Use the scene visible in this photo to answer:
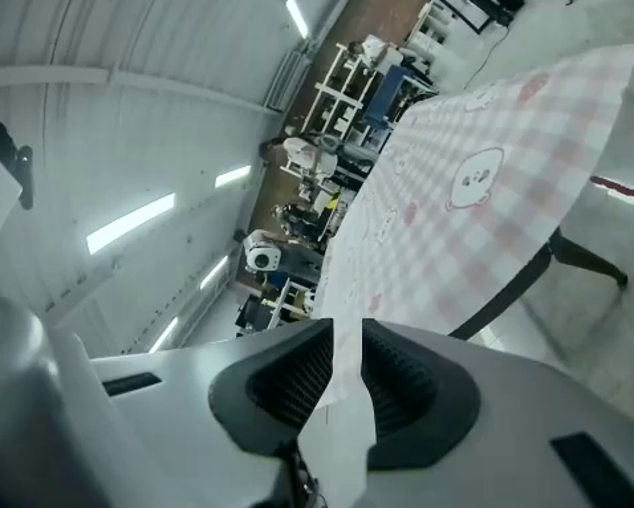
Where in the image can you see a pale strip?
[350, 414]

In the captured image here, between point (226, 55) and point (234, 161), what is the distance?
2205mm

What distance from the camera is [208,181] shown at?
11.528 ft

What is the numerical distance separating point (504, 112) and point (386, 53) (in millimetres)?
3651

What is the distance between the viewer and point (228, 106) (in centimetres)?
271.4

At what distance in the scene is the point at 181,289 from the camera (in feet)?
14.33

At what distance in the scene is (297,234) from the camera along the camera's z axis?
12.186 ft

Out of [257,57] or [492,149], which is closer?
[492,149]

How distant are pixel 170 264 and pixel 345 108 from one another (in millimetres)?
4749

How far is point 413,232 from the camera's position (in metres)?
0.26

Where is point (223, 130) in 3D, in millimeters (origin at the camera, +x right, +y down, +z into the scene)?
(-1711, -2089, 3009)

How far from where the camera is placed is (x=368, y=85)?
3.10 meters

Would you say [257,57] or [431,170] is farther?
[257,57]

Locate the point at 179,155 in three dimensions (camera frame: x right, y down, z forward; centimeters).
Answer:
(-204.1, -133.7, 245.5)

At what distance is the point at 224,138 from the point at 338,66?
2784 mm

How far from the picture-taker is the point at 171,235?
3.24 metres

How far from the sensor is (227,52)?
1873 mm
